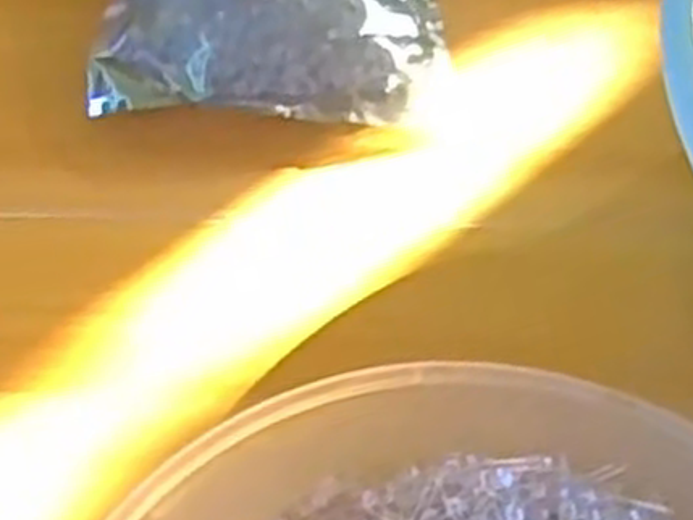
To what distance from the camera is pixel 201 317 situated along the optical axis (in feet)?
1.259

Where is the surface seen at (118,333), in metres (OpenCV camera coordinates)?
(-0.076, 0.025, 0.382)

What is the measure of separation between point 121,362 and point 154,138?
0.089 metres

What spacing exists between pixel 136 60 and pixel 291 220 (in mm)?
89

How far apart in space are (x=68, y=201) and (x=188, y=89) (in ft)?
0.199

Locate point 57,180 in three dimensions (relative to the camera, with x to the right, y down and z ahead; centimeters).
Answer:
(-10.4, -2.9, 41.0)

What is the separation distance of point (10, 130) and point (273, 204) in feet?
0.341

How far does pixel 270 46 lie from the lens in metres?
0.427

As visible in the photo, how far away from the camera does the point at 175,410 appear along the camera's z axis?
367mm

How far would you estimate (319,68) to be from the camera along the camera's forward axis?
427 millimetres

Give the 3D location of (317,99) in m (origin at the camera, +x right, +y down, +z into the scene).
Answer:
(-0.011, -0.059, 0.425)

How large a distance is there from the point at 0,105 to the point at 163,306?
0.348 feet

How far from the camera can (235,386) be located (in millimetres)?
370

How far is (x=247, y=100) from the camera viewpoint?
422mm

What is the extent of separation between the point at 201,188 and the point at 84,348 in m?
0.072

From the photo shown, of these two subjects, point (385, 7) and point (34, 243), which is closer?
point (34, 243)

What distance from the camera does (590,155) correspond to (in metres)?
0.401

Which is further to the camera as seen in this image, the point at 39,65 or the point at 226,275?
the point at 39,65

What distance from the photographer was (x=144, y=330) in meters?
0.383

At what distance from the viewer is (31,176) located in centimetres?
41.0
